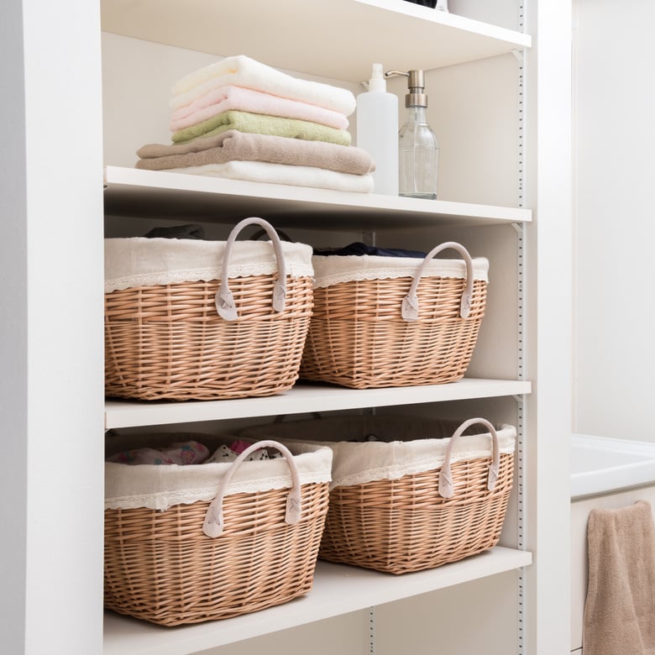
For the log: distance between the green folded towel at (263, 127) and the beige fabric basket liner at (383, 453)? 0.51 meters
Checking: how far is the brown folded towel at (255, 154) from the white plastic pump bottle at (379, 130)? 0.30 meters
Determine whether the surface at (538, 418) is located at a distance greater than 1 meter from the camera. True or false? true
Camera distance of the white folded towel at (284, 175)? 1.91 meters
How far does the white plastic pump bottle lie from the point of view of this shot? 2.13 meters
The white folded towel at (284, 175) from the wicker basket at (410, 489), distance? 0.51 meters
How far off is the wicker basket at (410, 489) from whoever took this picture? 2.06 meters
